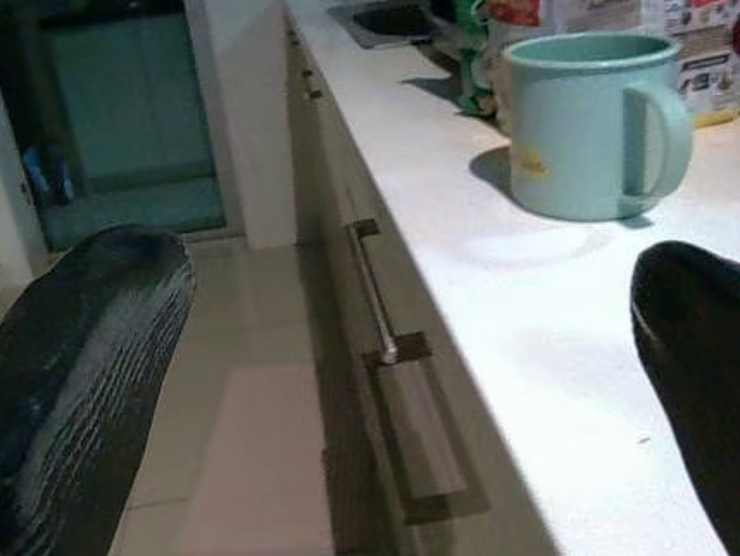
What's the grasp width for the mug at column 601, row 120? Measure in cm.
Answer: 8.7 centimetres
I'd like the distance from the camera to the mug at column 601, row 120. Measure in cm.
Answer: 32.3 centimetres
